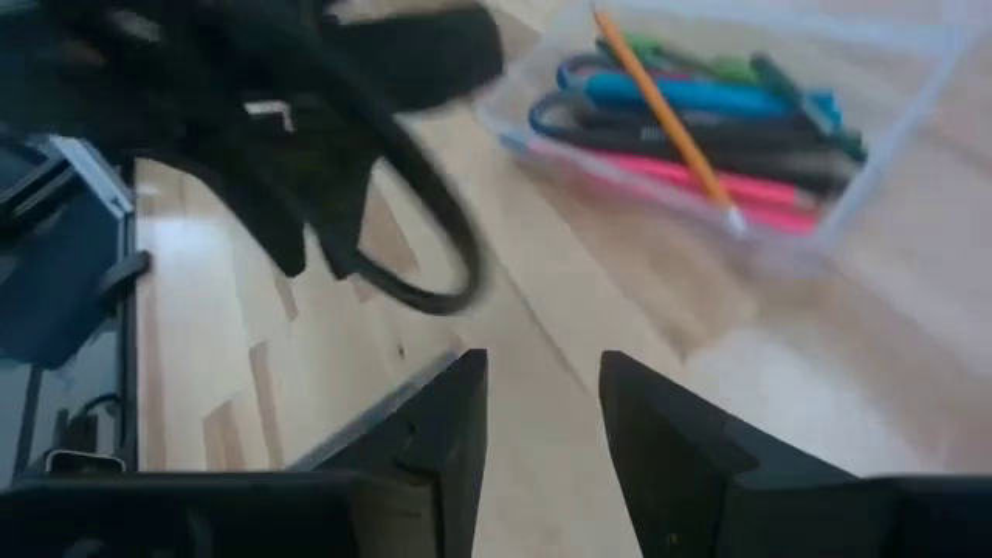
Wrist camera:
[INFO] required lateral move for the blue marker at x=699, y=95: Right.
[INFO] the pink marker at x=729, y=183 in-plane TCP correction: Right by 0.10 meters, up by 0.01 meters.
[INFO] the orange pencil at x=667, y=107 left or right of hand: Right.
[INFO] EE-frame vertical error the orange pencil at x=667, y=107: Up by 0.05 meters.
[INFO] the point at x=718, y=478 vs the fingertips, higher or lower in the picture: Lower.
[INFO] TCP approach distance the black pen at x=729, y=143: 0.17 meters.
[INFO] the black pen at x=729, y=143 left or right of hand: Right.
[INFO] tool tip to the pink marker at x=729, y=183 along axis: 0.15 meters.
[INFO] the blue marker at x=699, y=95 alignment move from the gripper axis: Right by 0.10 meters, up by 0.06 meters.
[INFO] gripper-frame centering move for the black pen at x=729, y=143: Right by 0.11 meters, up by 0.03 meters.
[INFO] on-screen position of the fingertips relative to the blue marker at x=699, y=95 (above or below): Below.
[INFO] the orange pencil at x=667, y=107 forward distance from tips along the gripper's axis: 0.19 meters.
